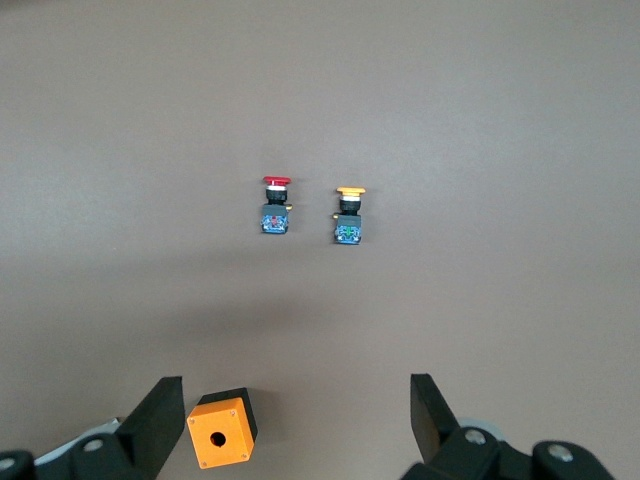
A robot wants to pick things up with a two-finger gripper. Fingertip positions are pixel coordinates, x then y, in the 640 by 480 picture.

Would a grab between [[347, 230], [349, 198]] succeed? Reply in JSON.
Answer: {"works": false, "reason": "too_narrow"}

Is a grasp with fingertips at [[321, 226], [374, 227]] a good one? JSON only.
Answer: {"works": true}

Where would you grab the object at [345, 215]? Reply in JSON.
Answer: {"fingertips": [[330, 214], [366, 216]]}

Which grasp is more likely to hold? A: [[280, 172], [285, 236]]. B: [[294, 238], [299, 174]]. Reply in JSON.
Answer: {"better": "A", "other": "slips"}

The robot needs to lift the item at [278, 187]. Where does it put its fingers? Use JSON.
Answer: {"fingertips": [[259, 203], [298, 207]]}

